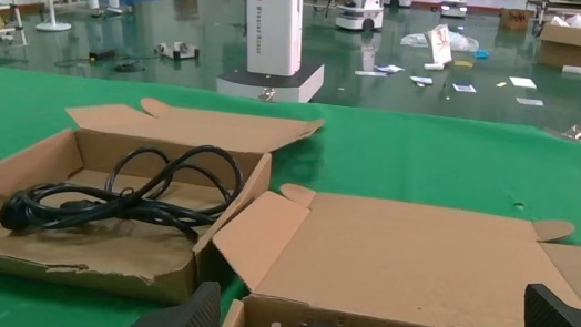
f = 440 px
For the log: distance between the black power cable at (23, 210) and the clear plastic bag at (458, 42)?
499 cm

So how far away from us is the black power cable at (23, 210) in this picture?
40 cm

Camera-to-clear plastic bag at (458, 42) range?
502 cm

